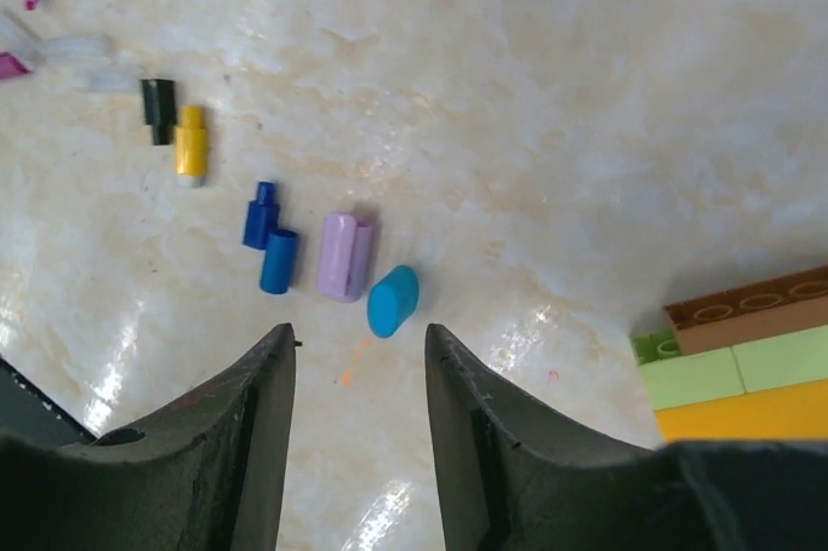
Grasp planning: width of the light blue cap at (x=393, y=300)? 2.2 cm.
